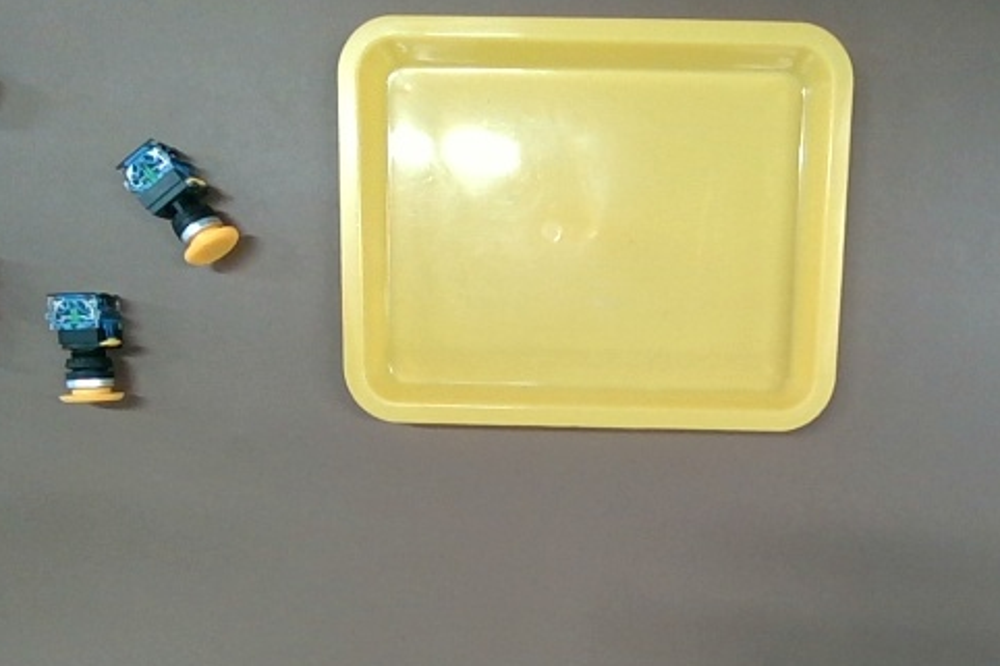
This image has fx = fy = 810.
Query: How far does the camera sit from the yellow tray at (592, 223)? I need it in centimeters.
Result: Approx. 55.9 centimeters
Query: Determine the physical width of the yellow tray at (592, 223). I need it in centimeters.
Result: Approx. 33.9 centimeters
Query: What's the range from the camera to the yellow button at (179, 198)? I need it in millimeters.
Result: Approx. 537 millimeters
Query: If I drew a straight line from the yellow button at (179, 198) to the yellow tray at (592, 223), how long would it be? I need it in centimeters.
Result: Approx. 27.9 centimeters
